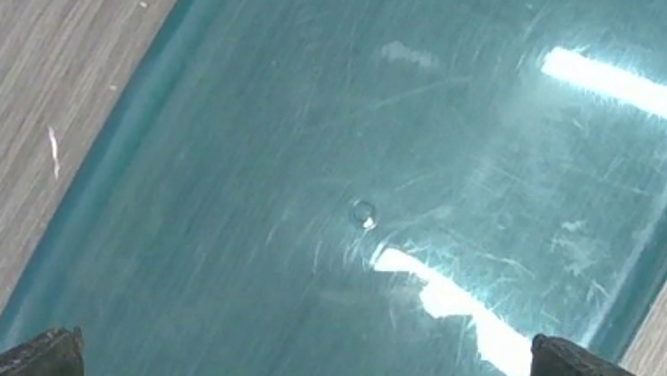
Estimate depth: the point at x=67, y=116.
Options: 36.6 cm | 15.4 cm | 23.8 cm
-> 36.6 cm
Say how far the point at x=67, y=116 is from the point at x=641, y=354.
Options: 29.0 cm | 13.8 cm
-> 29.0 cm
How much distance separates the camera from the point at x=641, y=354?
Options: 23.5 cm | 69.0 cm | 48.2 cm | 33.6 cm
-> 33.6 cm
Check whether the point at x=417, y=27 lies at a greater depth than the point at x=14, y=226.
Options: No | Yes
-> No
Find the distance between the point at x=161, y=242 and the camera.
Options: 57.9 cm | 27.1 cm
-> 27.1 cm
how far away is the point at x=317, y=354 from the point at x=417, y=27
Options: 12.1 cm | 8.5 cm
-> 12.1 cm
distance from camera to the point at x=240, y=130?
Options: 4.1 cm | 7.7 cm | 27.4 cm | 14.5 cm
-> 27.4 cm
